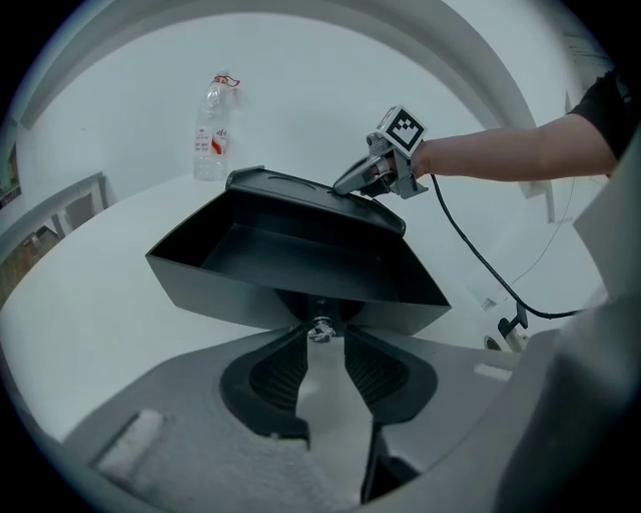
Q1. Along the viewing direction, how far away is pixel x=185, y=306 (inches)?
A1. 4.2

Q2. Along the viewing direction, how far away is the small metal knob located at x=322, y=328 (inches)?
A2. 4.2

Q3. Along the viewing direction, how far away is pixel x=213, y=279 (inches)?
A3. 3.8

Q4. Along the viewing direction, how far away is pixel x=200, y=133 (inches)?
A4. 9.9

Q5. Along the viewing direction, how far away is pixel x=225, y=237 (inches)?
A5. 6.5

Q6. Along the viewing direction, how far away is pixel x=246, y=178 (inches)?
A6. 6.9

